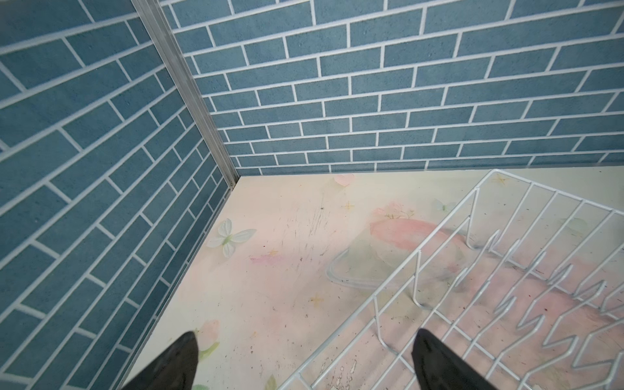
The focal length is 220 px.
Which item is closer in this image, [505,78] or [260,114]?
[505,78]

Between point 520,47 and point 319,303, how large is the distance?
0.54 metres

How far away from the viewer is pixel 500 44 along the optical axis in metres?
0.38

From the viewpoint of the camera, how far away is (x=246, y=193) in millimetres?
609

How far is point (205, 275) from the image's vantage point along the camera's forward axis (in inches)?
17.99

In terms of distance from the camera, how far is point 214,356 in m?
0.35

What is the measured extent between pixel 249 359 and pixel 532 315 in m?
0.41

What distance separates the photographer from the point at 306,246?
458mm

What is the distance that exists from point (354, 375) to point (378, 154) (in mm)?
460

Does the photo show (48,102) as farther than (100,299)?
No

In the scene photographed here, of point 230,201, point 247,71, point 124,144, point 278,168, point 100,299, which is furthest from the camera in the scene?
point 278,168

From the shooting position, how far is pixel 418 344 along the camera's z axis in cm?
8.8

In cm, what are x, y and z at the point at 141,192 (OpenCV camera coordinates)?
(-31.9, -3.9, 43.1)

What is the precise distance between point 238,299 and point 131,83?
16.98 inches

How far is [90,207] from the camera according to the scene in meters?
0.35

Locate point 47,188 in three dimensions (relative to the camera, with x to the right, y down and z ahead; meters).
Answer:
(-0.354, -0.034, 0.303)

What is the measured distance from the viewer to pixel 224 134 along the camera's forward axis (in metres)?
0.62
